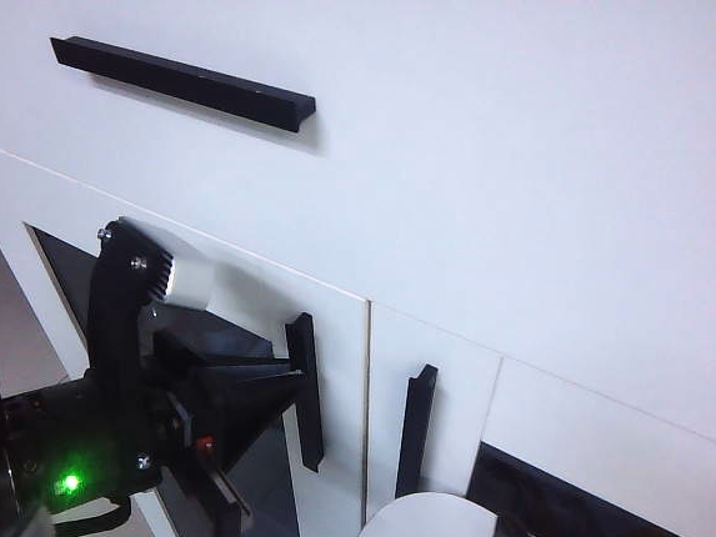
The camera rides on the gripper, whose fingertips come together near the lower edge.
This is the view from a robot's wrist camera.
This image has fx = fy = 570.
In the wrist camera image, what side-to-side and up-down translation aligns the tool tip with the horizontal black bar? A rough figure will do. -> left 0.05 m, then up 0.03 m
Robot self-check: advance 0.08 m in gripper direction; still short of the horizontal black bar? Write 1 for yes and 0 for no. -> 1
